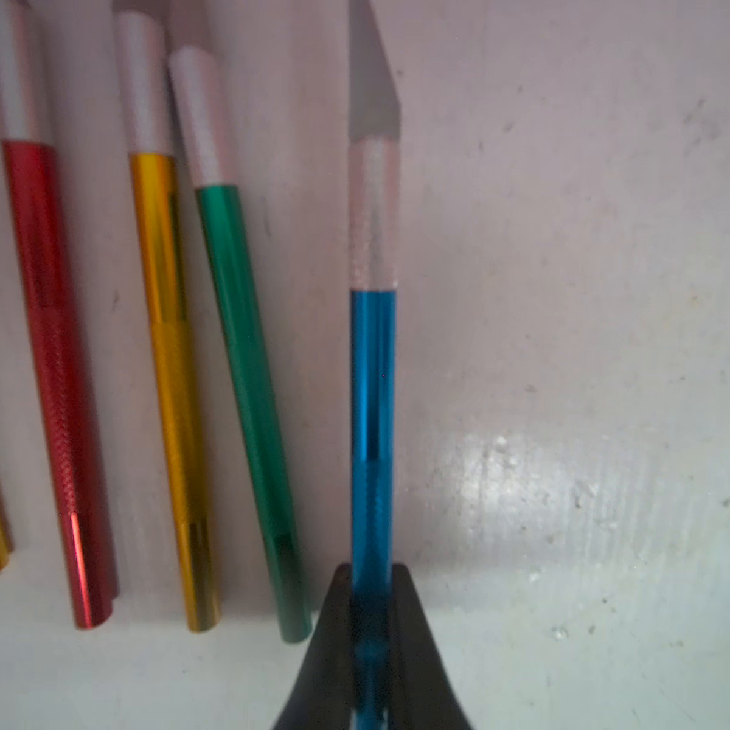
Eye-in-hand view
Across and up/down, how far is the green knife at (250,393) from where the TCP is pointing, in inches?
Left: 0.9 inches, up: 1.8 inches.
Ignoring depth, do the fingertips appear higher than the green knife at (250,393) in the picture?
No.
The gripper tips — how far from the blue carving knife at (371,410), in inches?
Roughly 1.9 inches.
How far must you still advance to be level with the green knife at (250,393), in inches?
Roughly 0.3 inches.
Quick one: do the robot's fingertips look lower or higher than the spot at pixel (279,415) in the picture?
Lower.
